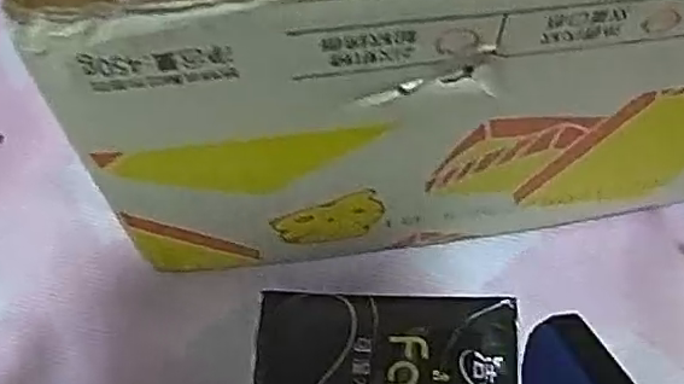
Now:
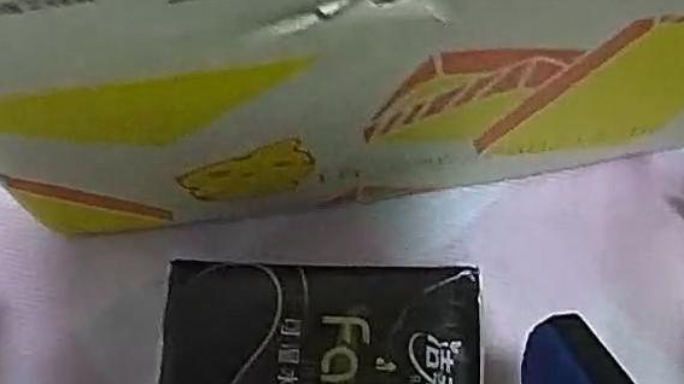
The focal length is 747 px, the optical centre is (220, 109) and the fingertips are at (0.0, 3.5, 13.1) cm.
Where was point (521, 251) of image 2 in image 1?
[552, 287]
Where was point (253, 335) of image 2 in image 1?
[330, 352]
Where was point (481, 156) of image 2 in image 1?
[519, 206]
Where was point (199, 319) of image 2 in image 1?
[286, 339]
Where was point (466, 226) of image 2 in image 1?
[506, 265]
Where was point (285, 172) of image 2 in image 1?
[360, 218]
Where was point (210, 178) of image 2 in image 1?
[297, 222]
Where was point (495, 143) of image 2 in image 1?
[530, 195]
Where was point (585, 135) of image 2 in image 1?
[605, 189]
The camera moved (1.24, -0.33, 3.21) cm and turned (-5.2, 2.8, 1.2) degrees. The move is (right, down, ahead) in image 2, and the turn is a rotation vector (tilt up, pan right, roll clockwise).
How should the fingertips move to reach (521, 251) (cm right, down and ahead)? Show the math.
Match in image 1: (552, 287)
Lens distortion: too large to triangulate
Depth ≈ 15.9 cm
Right of the camera ≈ 6.9 cm
Down from the camera ≈ 3.3 cm
Offset = (right, down, depth) - fingertips = (6.9, 3.3, 15.9) - (0.0, 3.5, 13.1) = (6.9, -0.2, 2.8) cm
Is that point where the fingertips would close? no
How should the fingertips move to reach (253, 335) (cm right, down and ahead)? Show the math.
Match in image 1: (330, 352)
Lens distortion: small
Without the rotation = (330, 352) rotated by (5.2, -2.8, -1.2) degrees = (295, 276)
Disparity in y = 276 - 335 = -59 px
Pixels from centre = 276 - 109 = 167 px
Depth = (focal length × move down - pixels from centre × move ahead) / disparity = (747 × (-0.33) - 167 × 3.21) / (-59) = (-246.51 - 536.07) / (-59) = -782.58 / (-59) = 13.3 cm
Right of the camera ≈ 0.6 cm
Down from the camera ≈ 4.2 cm
Offset = (right, down, depth) - fingertips = (0.6, 4.2, 13.3) - (0.0, 3.5, 13.1) = (0.6, 0.7, 0.2) cm
Is that point where the fingertips would close? yes
